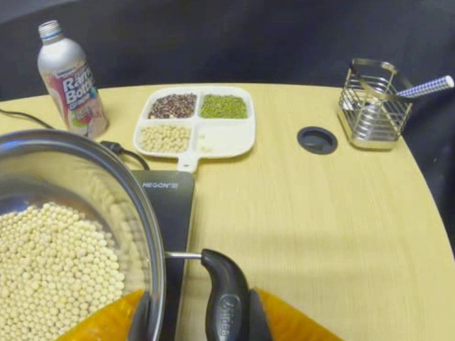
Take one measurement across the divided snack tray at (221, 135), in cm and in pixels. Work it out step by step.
Actual size ≈ 15.7 cm
Edges: (135, 129), (254, 129)
Apparent size = 254 - 135 = 119 px
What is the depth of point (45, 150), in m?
0.21
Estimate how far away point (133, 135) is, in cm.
40.2
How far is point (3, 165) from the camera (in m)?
0.22
